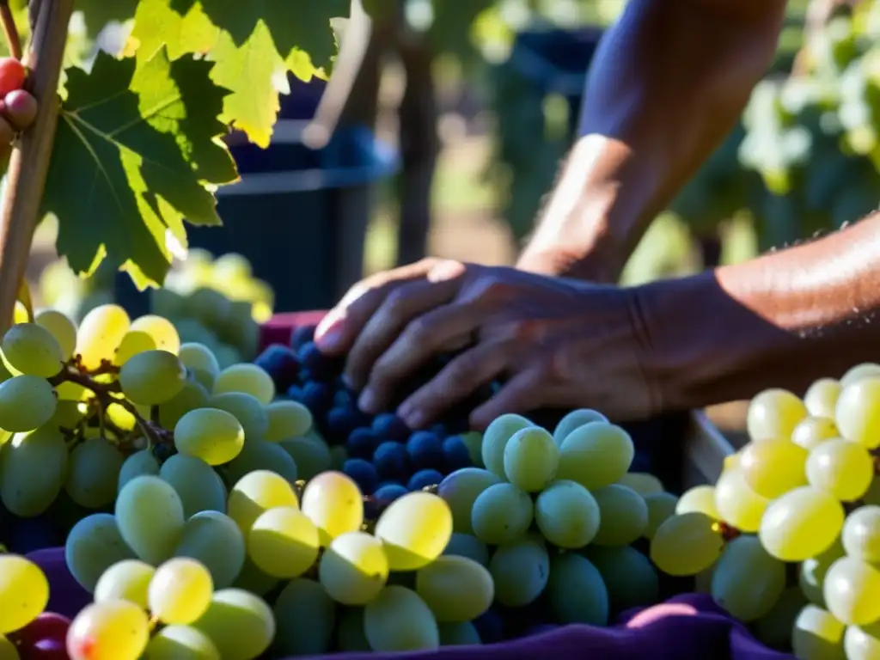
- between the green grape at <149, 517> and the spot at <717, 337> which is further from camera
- the spot at <717, 337>
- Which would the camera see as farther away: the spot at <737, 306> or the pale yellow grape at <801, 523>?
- the spot at <737, 306>
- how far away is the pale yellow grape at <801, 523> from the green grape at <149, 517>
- 18.0 cm
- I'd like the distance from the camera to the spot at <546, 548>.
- 52.5 cm
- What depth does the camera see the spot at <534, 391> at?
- 64.8 cm
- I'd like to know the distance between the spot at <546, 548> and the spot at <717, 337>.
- 17.0 cm
